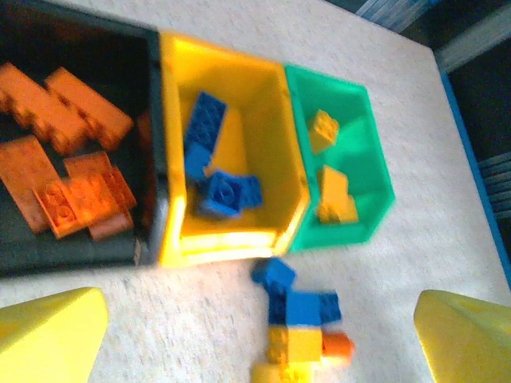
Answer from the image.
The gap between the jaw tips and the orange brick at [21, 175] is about 21.1 cm.
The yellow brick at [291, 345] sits 21.0 cm from the gripper's fingertips.
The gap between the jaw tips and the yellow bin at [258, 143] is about 24.5 cm.
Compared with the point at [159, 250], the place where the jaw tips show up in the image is lower.
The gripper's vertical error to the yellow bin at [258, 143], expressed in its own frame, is 3.0 cm down.
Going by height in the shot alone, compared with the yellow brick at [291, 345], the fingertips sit higher.
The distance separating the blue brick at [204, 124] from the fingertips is 24.0 cm.
